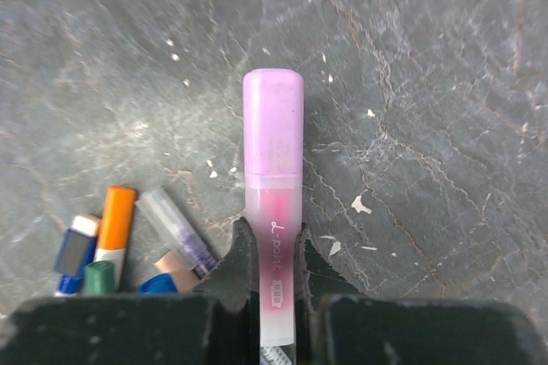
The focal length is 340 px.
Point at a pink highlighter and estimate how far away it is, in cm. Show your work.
Pixel: (272, 85)
Opposite edges: (246, 207), (301, 207)
Apparent span = 301 - 246 = 55 px
Real span ~ 2.2 cm
Distance = focal length * real span / apparent span = 340 * 2.2 / 55 = 13.6 cm
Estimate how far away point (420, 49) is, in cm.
16.8
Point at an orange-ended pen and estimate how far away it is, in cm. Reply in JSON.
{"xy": [120, 197], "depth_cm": 16.5}
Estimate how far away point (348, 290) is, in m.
0.079
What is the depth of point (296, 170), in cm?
13.6
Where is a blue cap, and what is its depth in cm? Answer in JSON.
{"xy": [158, 285], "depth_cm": 15.1}
